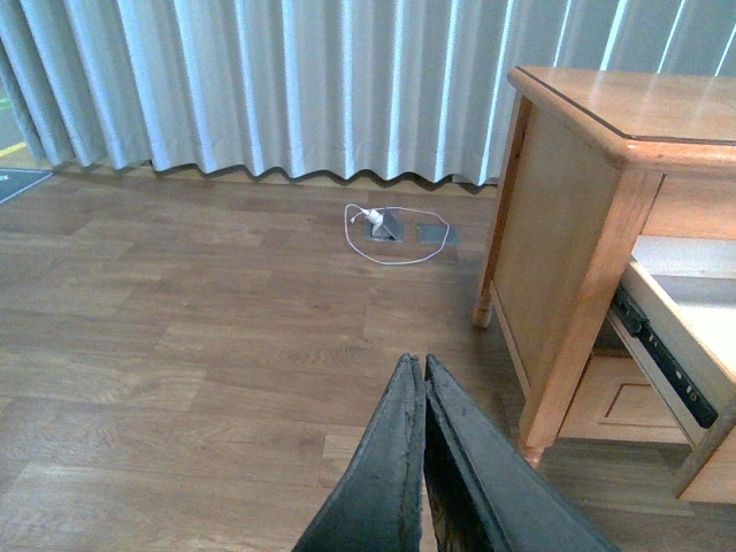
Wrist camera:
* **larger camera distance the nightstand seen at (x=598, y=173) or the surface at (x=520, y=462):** nightstand seen at (x=598, y=173)
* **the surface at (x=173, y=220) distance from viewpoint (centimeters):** 137.0
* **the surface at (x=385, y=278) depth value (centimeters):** 115.0
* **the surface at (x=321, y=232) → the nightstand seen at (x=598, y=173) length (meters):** 0.977
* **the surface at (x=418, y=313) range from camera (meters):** 1.035
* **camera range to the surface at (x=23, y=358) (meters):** 0.867
